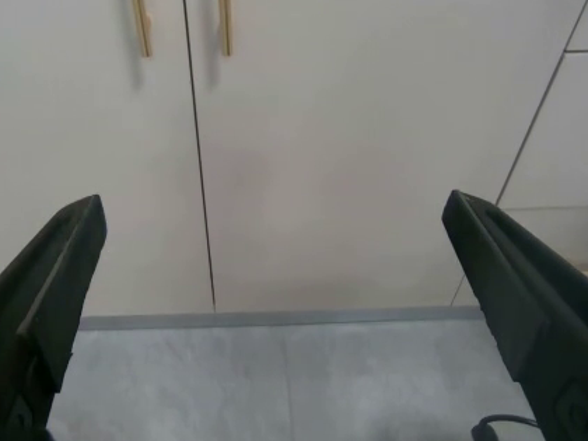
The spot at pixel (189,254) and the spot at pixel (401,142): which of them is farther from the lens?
the spot at pixel (189,254)
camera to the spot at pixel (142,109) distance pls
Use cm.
45.2 centimetres
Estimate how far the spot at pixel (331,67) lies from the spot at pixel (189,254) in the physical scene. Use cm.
29.8 centimetres
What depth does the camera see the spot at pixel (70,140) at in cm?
46.5 centimetres
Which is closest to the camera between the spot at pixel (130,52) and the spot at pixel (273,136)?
the spot at pixel (130,52)
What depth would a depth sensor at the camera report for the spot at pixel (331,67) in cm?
44.9 centimetres
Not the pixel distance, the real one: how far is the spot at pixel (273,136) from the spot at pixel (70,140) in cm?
21.5 centimetres
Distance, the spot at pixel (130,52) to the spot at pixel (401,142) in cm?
29.3 centimetres
